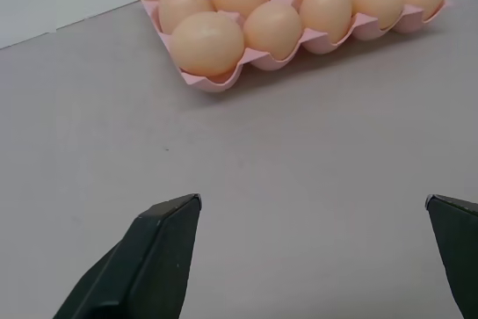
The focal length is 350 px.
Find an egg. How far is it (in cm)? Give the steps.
Position in the image: (207, 39)
Edge pixels: (170, 43), (243, 43)
Span in pixels = 243 - 170 = 73 px
Real span ≈ 4.9 cm
Distance from the camera = focal length * real span / span in pixels = 350 * 4.9 / 73 = 23.5 cm
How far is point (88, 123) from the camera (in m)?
0.23
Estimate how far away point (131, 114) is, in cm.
23.6
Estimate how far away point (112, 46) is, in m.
0.27
